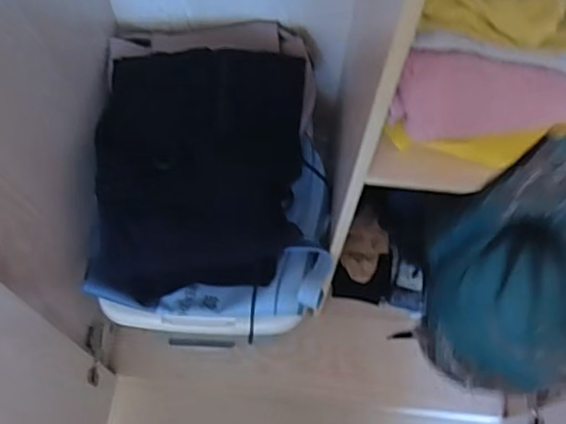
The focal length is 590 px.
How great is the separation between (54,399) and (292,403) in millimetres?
506

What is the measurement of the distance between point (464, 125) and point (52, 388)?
0.628 m

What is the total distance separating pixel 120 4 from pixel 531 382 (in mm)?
844

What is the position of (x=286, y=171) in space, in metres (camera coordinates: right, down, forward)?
(0.003, -0.058, 0.881)

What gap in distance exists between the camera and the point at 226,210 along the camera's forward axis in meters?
0.878

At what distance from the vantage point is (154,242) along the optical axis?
0.857 metres

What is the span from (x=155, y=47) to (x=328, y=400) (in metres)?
0.726

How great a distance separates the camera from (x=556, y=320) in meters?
0.370

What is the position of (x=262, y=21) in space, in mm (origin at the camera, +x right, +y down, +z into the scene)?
(-35, -301, 968)

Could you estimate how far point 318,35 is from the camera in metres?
0.970

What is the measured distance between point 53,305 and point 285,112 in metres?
0.432

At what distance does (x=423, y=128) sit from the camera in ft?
2.129

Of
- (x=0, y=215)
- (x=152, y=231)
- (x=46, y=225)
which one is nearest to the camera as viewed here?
(x=0, y=215)

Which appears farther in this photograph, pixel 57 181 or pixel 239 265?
pixel 239 265

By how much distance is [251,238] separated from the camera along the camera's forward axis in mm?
889

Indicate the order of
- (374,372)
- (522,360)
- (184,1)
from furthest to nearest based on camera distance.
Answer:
(374,372)
(184,1)
(522,360)

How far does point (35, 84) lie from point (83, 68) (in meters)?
0.163

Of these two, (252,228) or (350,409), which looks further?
(350,409)

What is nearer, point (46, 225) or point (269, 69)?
point (46, 225)

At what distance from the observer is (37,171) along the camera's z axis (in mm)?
740

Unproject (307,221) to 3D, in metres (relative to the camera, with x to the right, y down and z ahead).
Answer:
(0.037, 0.017, 0.927)

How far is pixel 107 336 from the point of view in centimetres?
110.6

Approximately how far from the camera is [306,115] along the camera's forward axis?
945 millimetres
